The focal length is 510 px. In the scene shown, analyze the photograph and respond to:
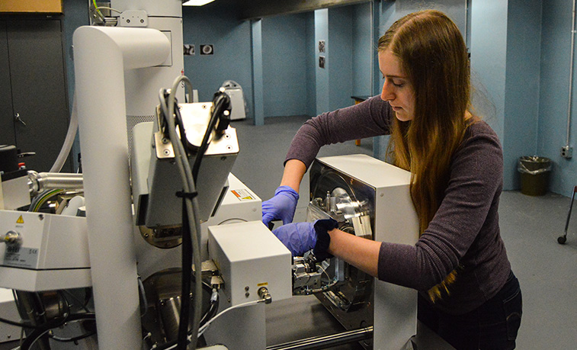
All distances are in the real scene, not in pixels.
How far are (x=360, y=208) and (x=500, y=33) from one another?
136 inches

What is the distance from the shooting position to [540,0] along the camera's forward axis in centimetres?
425

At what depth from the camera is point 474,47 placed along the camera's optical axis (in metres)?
4.50

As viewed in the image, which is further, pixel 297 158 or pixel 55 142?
pixel 55 142

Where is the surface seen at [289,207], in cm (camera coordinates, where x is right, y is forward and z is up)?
(0, 150, -10)

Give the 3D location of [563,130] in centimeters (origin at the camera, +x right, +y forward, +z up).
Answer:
(229, 421, 37)

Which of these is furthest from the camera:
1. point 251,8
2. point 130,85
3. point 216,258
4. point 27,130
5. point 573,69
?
point 251,8

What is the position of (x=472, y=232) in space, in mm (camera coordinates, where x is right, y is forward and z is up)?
(417, 1146, -131)

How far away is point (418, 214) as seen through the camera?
4.57ft

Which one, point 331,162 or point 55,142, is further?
point 55,142

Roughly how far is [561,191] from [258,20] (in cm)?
584

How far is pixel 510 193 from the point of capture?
14.5ft

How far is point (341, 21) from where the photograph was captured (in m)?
7.79

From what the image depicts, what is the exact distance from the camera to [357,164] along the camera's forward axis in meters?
1.58

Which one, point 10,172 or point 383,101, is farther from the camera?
point 383,101

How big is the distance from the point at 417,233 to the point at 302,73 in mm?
8523

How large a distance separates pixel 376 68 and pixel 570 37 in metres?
2.08

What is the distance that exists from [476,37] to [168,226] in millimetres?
4170

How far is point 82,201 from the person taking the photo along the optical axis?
1312 millimetres

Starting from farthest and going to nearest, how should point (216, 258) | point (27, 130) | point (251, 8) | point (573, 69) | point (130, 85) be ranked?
1. point (251, 8)
2. point (27, 130)
3. point (573, 69)
4. point (130, 85)
5. point (216, 258)

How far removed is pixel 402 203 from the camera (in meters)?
1.37

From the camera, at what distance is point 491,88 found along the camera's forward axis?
4.45 meters

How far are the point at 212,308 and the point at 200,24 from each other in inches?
340
